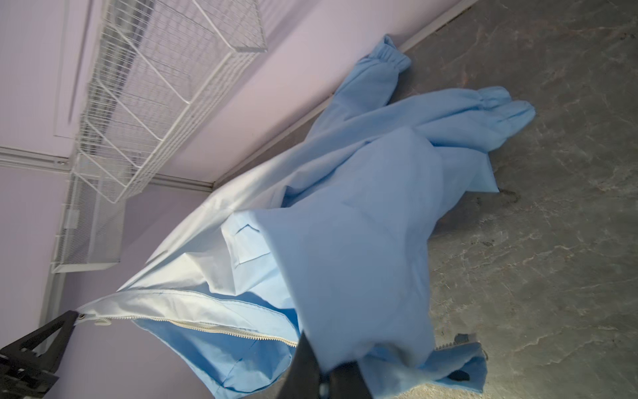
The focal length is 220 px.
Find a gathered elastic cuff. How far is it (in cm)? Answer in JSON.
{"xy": [386, 53], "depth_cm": 42.5}
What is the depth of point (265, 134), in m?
0.652
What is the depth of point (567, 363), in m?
0.257
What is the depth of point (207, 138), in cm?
64.7
